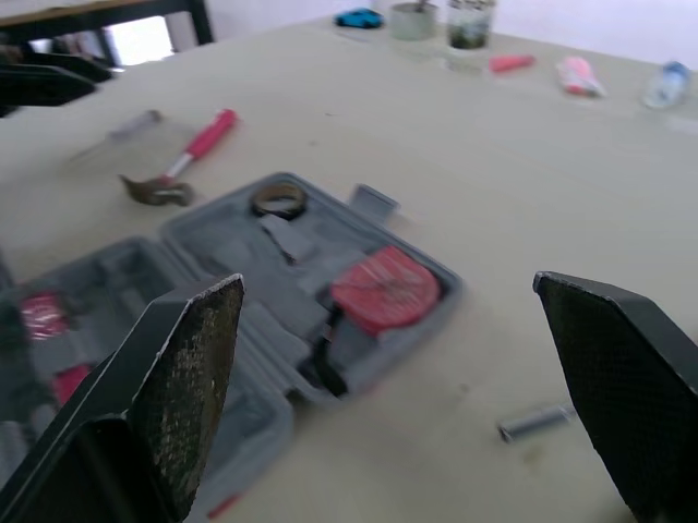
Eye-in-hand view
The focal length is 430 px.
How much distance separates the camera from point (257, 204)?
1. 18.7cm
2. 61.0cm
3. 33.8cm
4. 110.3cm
3. 33.8cm
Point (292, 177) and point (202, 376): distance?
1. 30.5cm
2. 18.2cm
1. 30.5cm
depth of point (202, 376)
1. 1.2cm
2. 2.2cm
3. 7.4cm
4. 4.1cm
3. 7.4cm
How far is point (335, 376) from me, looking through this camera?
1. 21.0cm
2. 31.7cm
1. 21.0cm
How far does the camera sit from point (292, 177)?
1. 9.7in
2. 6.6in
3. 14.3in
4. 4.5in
3. 14.3in
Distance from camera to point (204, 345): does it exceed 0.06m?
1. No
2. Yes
2. Yes
